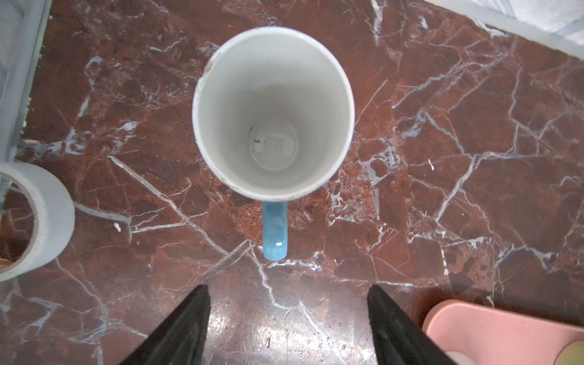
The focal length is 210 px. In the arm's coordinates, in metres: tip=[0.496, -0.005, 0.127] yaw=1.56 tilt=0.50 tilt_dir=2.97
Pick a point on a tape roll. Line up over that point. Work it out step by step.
Tape roll: at (47, 195)
Going straight down, the gripper lands at: (279, 238)
Offset right in the picture ≈ -0.197 m
Offset up in the picture ≈ 0.043 m
Picture right, in the arm's axes = (cos(yaw), sin(yaw)) = (cos(1.56), sin(1.56)) = (0.011, 1.000)
Picture up, in the arm's axes = (-sin(yaw), cos(yaw)) = (-1.000, 0.011)
Move = offset right × picture right + offset up × picture up = -0.197 × (0.011, 1.000) + 0.043 × (-1.000, 0.011) = (-0.045, -0.197) m
Target = tip + move = (0.496, -0.005) + (-0.045, -0.197) = (0.451, -0.202) m
Length of the move = √((-0.045)² + (-0.197)²) = 0.202 m
Lined up before the move (within 0.02 m)? 0.202 ≥ 0.02, so no
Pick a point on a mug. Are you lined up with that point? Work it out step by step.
Mug: at (268, 140)
Going straight down, the gripper lands at: (279, 238)
Offset right in the picture ≈ -0.010 m
Offset up in the picture ≈ 0.093 m
Picture right, in the arm's axes = (cos(yaw), sin(yaw)) = (cos(1.56), sin(1.56)) = (0.011, 1.000)
Picture up, in the arm's axes = (-sin(yaw), cos(yaw)) = (-1.000, 0.011)
Move = offset right × picture right + offset up × picture up = -0.010 × (0.011, 1.000) + 0.093 × (-1.000, 0.011) = (-0.093, -0.009) m
Target = tip + move = (0.496, -0.005) + (-0.093, -0.009) = (0.403, -0.014) m
Length of the move = √((-0.093)² + (-0.009)²) = 0.093 m
Lined up (within 0.02 m)? 0.093 ≥ 0.02, so no
